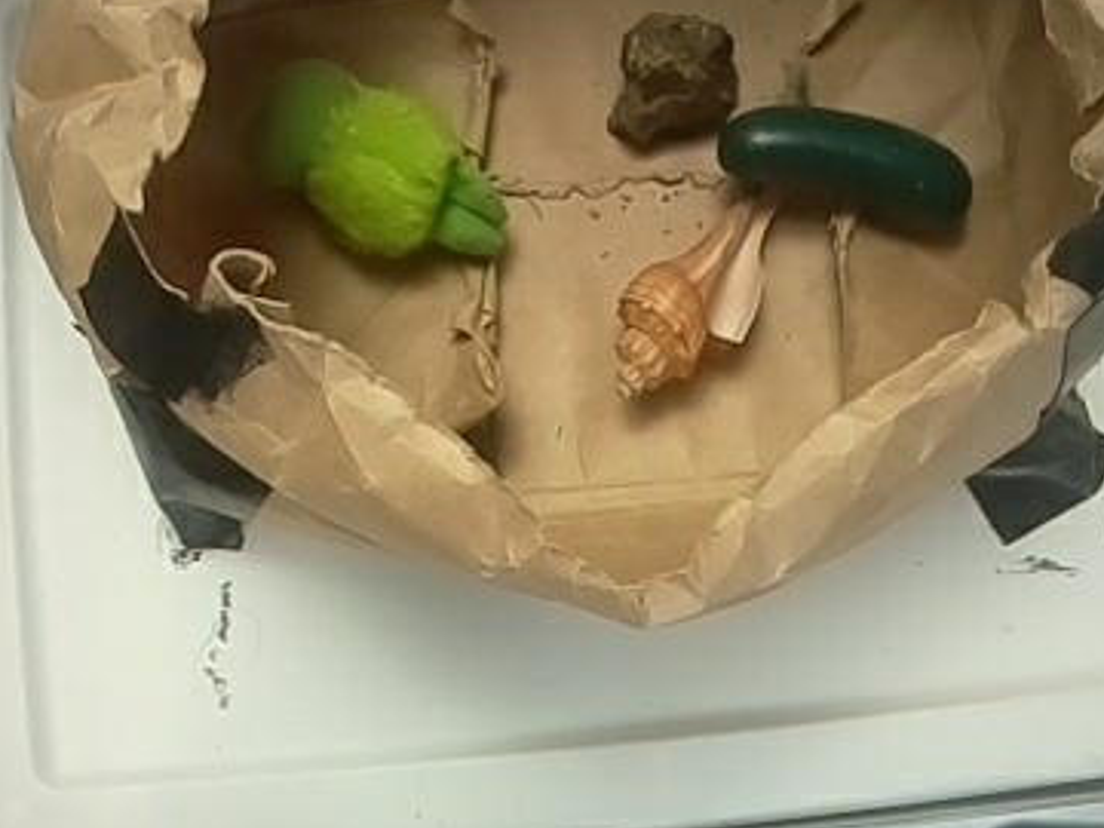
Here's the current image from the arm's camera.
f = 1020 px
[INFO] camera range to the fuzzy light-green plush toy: 26.6 centimetres.
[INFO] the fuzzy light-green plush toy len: 7.4 centimetres.
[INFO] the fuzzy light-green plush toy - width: 4.3 centimetres.
